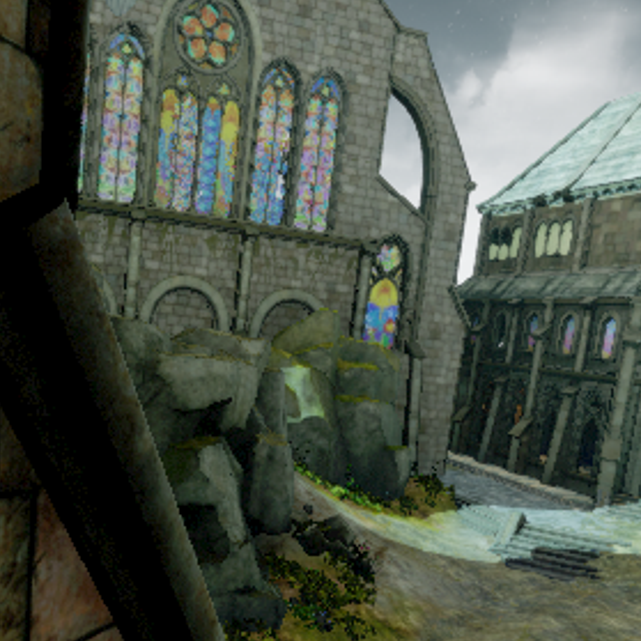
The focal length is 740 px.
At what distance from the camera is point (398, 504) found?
30348 millimetres

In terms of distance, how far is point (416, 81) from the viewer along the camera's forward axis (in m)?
36.1

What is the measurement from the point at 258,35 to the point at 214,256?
30.3ft

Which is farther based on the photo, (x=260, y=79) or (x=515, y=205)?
(x=515, y=205)

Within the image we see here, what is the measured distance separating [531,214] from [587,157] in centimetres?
378

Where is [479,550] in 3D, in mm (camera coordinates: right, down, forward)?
(5780, 8556, 27131)

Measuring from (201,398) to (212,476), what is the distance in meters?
1.92

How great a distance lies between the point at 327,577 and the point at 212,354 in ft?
23.3

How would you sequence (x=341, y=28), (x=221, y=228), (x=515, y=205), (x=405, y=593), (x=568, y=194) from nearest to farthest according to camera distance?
(x=405, y=593)
(x=221, y=228)
(x=341, y=28)
(x=568, y=194)
(x=515, y=205)

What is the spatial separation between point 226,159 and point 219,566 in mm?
42364

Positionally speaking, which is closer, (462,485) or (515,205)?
(462,485)

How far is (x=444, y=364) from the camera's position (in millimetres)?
37295

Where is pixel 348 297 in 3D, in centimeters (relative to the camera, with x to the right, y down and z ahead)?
(111, -87, 3483)

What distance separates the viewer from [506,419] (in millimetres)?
41245

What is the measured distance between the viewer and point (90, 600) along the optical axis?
6.08ft

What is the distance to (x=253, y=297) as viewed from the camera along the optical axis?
32.9m

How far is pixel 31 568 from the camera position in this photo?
5.33 feet

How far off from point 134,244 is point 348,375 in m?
10.4

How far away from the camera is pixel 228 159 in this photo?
2015 inches

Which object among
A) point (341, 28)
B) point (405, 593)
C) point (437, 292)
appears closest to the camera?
point (405, 593)

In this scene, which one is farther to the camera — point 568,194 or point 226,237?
point 568,194

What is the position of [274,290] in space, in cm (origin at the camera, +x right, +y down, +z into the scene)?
(-217, -118, 3331)

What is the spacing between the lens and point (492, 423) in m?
41.3
